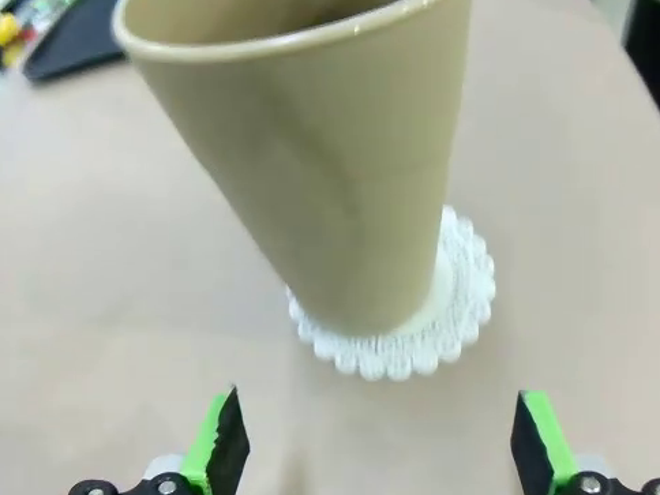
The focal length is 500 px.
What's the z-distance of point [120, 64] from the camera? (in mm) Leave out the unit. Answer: 429
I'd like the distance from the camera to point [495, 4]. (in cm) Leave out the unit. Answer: 33.2
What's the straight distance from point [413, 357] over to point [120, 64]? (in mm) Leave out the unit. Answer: 396
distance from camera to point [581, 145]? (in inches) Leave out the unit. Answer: 9.4
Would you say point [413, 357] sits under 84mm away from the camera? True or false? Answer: false
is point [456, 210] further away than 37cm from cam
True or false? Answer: false
